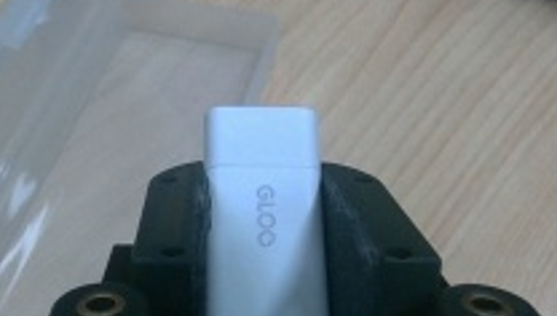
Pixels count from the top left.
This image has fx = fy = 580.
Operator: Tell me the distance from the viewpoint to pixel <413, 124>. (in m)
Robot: Its depth is about 0.231m.
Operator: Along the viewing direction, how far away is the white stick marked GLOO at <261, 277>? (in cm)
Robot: 9.3cm from the camera.
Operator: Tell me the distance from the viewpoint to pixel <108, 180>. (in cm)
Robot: Approximately 21.3cm.
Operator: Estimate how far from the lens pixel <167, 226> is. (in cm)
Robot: It's roughly 8.3cm from the lens.
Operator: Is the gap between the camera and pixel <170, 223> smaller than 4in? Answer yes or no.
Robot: Yes
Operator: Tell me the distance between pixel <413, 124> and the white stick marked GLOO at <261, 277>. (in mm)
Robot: Roughly 152mm in a straight line.
